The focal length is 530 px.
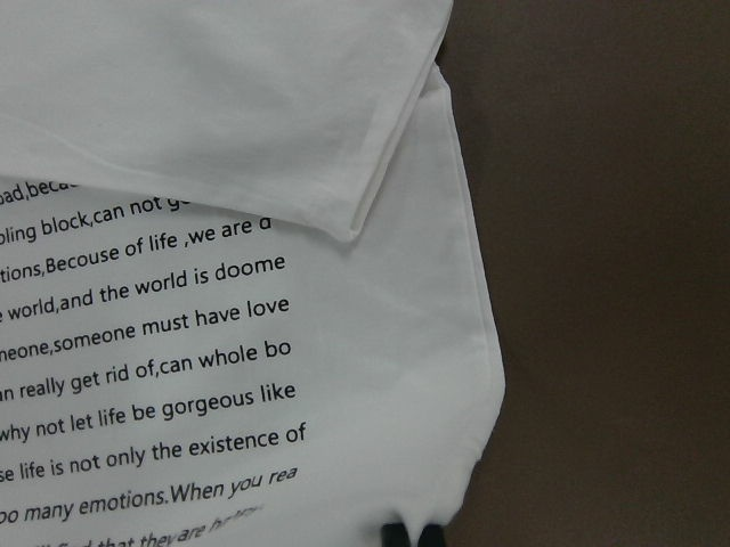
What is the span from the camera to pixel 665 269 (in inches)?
9.94

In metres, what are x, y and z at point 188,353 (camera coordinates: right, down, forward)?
(-0.096, 0.044, 0.284)

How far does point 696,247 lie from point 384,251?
5.88 inches

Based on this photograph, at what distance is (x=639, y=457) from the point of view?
250 mm

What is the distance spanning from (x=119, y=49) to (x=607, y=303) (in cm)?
29.7

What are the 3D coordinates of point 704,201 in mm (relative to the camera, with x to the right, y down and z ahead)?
(161, -34, 251)

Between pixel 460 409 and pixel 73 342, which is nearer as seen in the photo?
pixel 460 409

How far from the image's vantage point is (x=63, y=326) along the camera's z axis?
0.296 meters

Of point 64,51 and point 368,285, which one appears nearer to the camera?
point 368,285

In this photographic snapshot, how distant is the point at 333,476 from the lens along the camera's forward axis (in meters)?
0.264

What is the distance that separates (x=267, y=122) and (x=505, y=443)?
0.205 metres

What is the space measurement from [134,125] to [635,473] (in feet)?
1.036

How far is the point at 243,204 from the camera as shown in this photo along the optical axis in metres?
0.281

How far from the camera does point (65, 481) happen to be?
0.956 feet

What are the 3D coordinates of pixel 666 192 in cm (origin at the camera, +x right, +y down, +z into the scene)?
(14.5, -3.9, 25.4)

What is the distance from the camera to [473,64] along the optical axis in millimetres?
273

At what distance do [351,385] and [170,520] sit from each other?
4.80 inches

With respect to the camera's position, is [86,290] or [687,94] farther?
[86,290]

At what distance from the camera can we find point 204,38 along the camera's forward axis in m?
0.291

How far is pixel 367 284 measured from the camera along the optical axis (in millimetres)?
273

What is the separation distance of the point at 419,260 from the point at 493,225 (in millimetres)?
41
